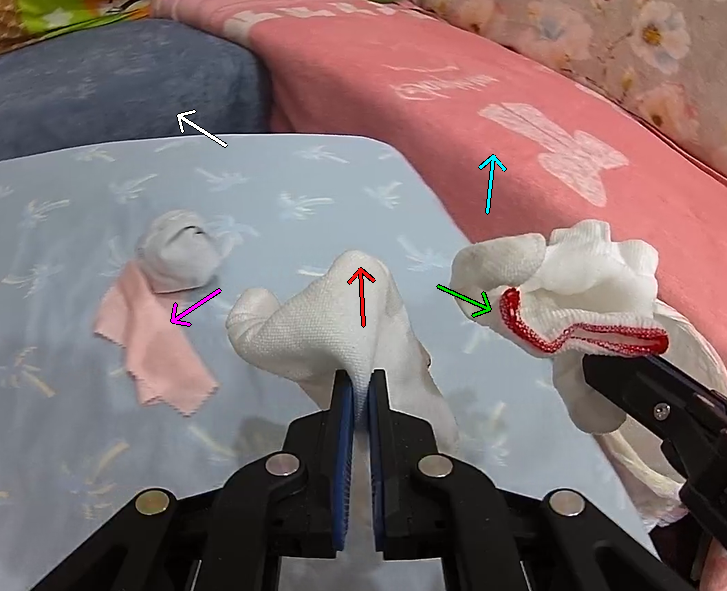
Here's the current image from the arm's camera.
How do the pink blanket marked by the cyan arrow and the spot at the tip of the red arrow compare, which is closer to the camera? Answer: The spot at the tip of the red arrow is in front.
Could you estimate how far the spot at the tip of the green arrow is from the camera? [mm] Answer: Estimated at 124 mm.
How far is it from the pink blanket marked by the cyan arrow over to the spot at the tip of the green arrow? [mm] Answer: My estimate is 412 mm.
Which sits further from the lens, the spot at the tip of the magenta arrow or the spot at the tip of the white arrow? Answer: The spot at the tip of the white arrow is the more distant one.
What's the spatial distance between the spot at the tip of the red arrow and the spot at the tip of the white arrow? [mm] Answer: Just about 630 mm.
